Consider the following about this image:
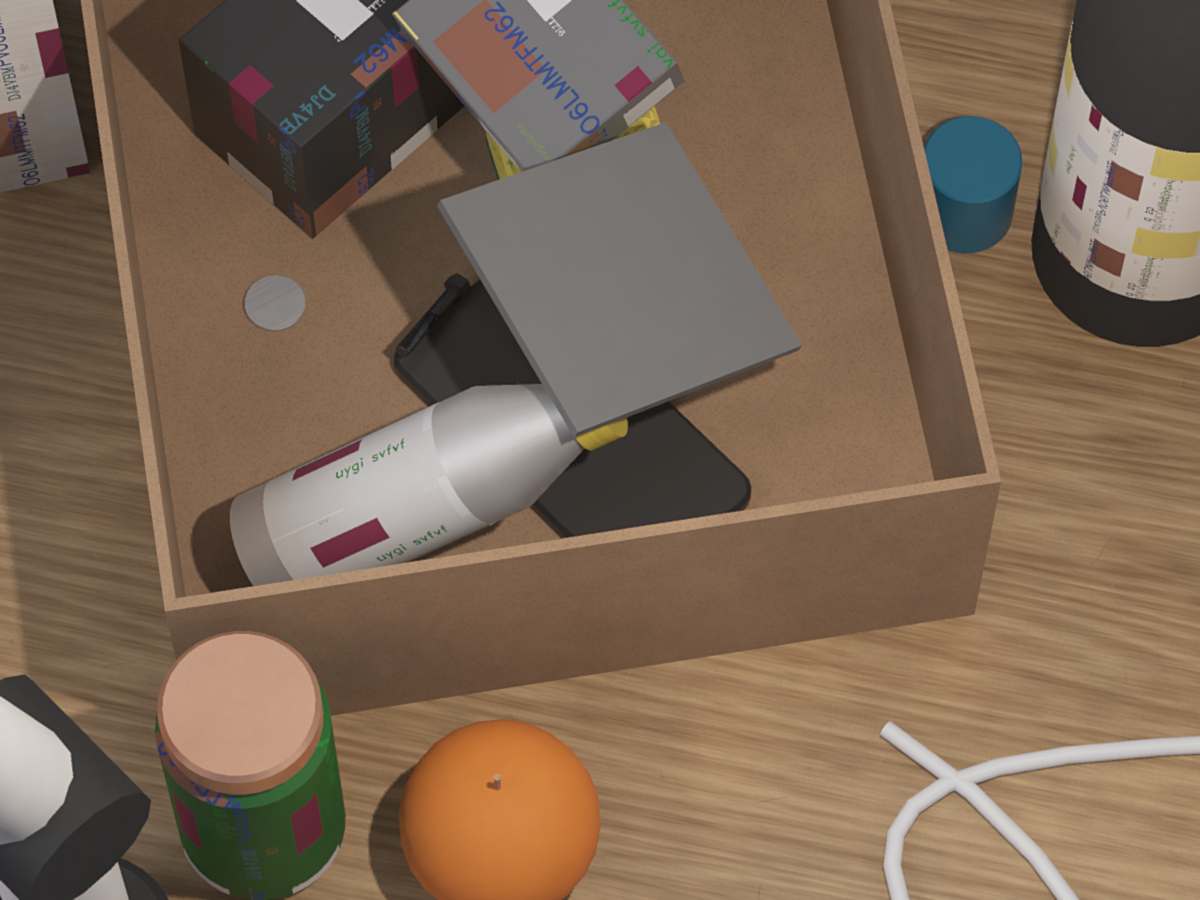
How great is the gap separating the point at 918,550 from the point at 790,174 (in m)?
0.210

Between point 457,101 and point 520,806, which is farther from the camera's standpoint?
point 457,101

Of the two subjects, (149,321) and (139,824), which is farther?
(149,321)

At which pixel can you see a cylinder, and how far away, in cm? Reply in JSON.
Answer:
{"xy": [974, 181], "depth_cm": 166.8}

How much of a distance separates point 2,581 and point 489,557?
229 millimetres

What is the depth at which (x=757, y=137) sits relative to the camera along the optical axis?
5.651ft

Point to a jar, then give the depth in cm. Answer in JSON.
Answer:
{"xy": [250, 765], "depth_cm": 148.0}

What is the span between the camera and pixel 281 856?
5.066 feet

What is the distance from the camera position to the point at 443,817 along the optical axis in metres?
1.534

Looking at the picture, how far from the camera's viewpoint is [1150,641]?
1.632m

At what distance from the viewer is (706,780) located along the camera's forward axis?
1.607 m

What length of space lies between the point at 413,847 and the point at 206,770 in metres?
0.101

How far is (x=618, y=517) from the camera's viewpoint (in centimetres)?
164.1

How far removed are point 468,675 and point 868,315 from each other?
0.223 metres

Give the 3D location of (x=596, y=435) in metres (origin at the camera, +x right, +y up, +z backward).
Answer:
(-0.001, 0.005, -1.563)

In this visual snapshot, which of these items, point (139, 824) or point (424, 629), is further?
point (424, 629)

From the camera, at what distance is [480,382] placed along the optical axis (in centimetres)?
166.6

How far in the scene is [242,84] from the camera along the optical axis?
1.646 meters

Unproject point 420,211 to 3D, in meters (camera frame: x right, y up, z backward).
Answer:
(-0.072, 0.095, -1.708)
